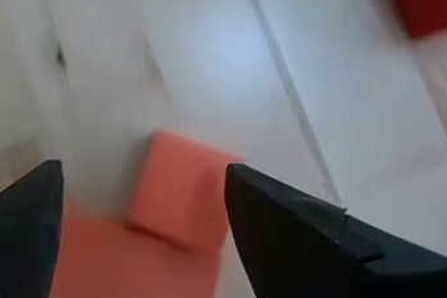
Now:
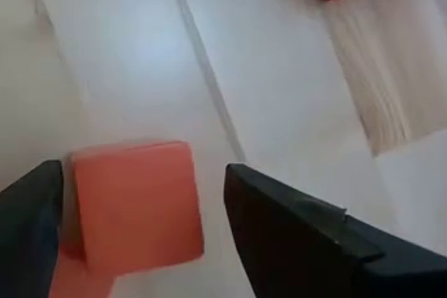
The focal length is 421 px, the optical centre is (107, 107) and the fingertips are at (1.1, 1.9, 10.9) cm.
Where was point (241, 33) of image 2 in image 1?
[330, 70]
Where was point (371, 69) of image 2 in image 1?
out of view
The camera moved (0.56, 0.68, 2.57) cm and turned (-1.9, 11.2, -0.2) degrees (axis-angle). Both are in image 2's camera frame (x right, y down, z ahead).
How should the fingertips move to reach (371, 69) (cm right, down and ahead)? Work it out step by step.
Same point in image 1: out of view, so can't triangulate
Estimated depth ~ 14.0 cm
Right of the camera = (x - centre x) * depth / focal length = (371 - 107) * 14.0 / 421 = 8.8 cm
Down from the camera = (y - centre y) * depth / focal length = (69 - 107) * 14.0 / 421 = -1.3 cm
From the fingertips = (right, down, depth) - fingertips = (8.8, -1.3, 14.0) - (1.1, 1.9, 10.9) = (7.7, -3.2, 3.1) cm
If I closed now, would that point be between the fingertips? no
